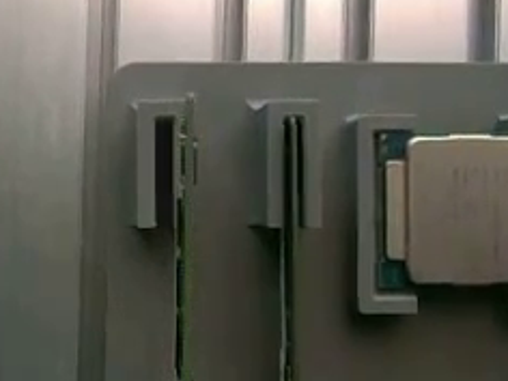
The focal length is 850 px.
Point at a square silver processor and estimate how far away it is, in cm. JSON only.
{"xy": [470, 184], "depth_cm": 24.4}
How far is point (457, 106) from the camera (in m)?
0.259
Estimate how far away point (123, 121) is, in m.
0.258
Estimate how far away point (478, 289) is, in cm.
25.7
